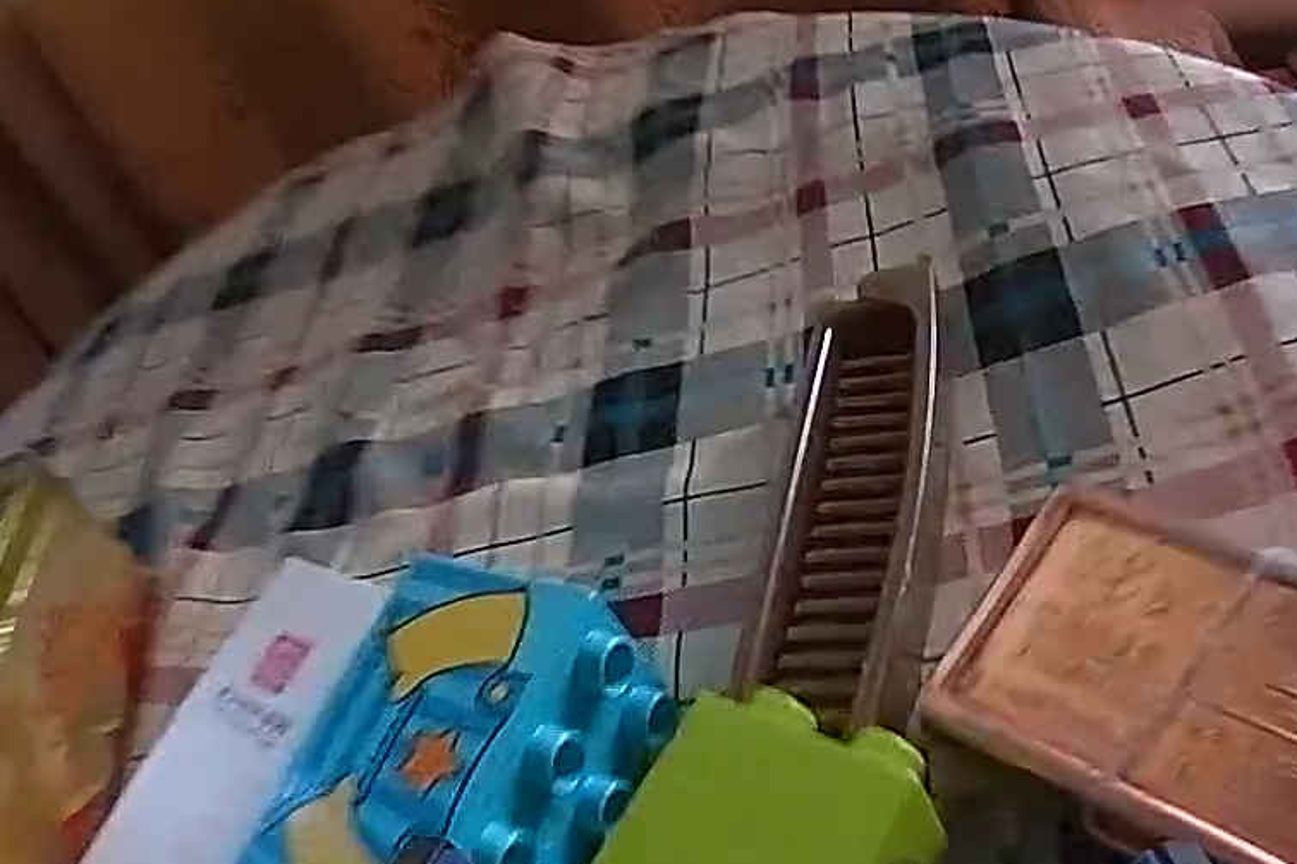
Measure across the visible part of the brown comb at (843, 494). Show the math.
True size: about 2.5 cm
Edges: (789, 485), (942, 511)
Apparent size = sqrt((942 - 789)^2 + (511 - 485)^2) = 155 px
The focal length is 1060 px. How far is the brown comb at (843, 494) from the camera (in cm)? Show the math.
Distance from the camera = focal length * true size / apparent size = 1060 * 2.5 / 155 = 17.1 cm
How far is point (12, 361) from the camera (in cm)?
60.2
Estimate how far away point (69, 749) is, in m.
0.187
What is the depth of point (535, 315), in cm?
24.5
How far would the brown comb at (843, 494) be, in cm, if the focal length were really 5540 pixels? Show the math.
Distance from the camera = focal length * true size / apparent size = 5540 * 2.5 / 155 = 89.4 cm
